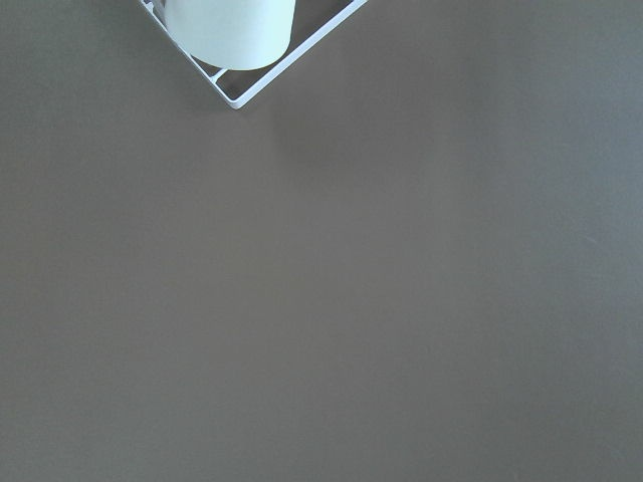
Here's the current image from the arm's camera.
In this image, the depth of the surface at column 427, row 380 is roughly 35.5 cm.
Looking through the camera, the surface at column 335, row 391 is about 35.2 cm away.
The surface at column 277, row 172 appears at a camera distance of 36.5 cm.
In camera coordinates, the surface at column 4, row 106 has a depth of 36.4 cm.
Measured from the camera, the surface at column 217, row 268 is 35.8 cm away.
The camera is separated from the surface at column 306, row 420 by 35.0 cm.
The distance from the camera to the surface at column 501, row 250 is 36.5 cm.
